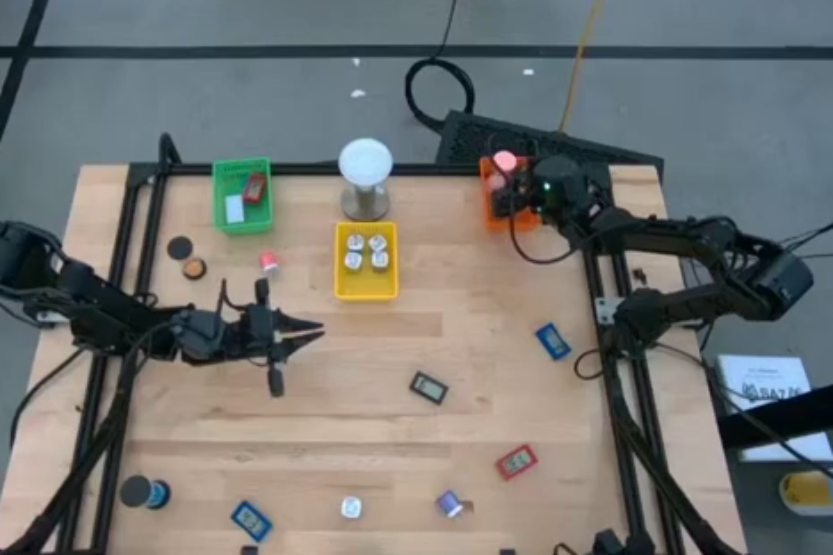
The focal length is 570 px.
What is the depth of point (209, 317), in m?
0.79
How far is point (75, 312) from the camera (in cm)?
83.1
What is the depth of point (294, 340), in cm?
88.0
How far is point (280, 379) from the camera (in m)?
0.84
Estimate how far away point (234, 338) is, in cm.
85.3
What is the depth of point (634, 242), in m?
0.81
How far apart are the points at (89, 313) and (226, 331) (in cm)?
21.4
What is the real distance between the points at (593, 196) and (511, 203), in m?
0.15
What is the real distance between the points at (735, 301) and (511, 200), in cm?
39.2
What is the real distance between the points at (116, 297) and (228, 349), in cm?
18.0
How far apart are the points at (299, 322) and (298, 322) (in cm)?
0.3
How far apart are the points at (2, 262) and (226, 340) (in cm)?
31.3
